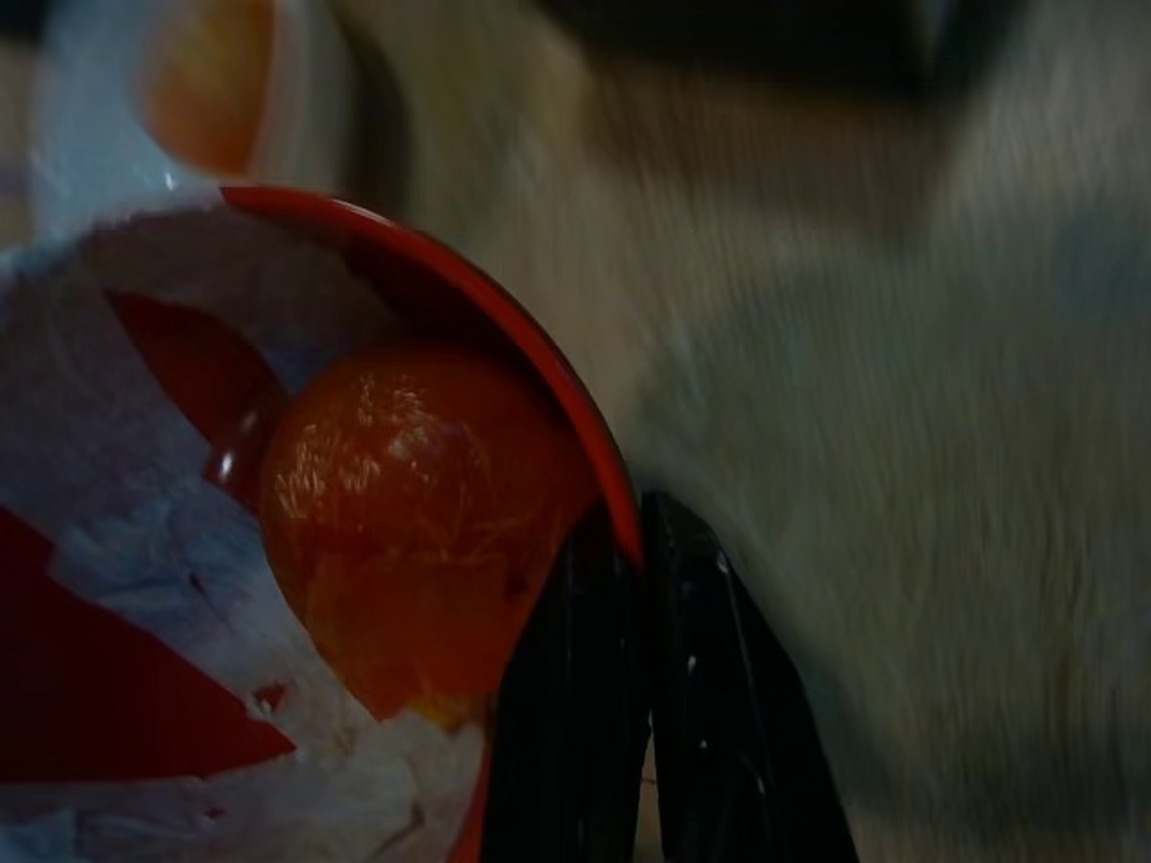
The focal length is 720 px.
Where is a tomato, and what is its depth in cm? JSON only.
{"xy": [425, 486], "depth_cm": 11.9}
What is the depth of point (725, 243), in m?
0.174
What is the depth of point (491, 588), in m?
0.124
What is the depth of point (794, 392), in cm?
16.8
